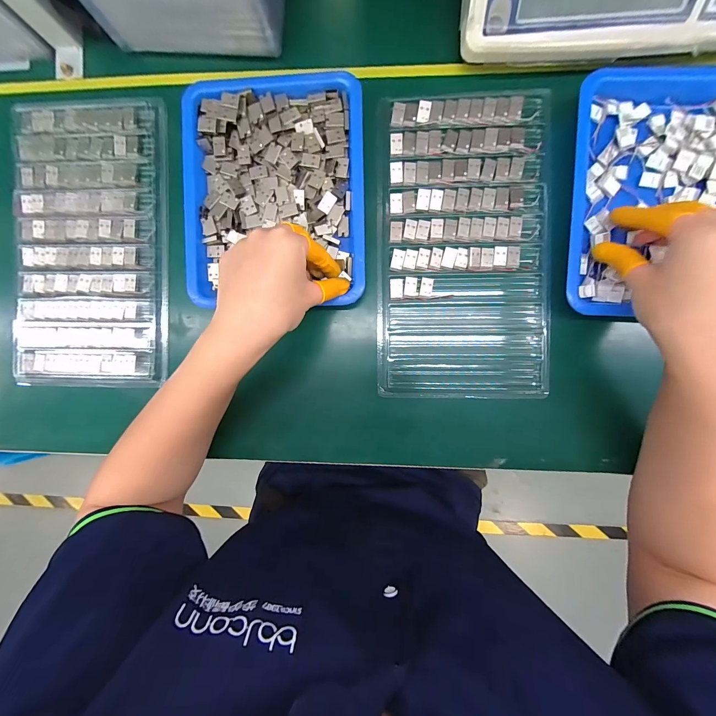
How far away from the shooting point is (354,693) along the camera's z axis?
0.15 meters

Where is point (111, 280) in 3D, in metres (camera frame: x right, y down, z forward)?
(-0.257, -0.081, 0.326)

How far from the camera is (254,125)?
0.994 ft

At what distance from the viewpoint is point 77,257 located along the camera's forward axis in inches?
12.91

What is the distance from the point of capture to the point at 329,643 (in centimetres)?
18.9

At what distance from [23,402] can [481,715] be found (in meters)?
0.55

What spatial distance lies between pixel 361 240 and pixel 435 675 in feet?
1.03

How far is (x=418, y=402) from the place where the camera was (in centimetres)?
32.5

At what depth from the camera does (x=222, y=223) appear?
12.15 inches

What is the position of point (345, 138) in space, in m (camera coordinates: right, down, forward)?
(-0.012, -0.210, 0.300)

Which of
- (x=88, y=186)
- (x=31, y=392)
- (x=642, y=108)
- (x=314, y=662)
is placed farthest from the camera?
(x=31, y=392)

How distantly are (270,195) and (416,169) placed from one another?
144 millimetres

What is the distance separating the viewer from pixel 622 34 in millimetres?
270

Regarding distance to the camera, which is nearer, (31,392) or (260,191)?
(260,191)

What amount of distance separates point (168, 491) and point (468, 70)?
0.48m

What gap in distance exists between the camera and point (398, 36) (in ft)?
1.28

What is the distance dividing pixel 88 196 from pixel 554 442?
544mm

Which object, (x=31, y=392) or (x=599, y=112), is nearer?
(x=599, y=112)

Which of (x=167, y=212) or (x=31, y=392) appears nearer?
(x=167, y=212)

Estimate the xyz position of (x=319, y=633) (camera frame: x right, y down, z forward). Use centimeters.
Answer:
(-2.4, 17.2, 19.6)

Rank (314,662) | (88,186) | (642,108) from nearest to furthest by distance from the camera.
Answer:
(314,662) → (642,108) → (88,186)

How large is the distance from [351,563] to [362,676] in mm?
105

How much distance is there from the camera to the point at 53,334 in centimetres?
33.2
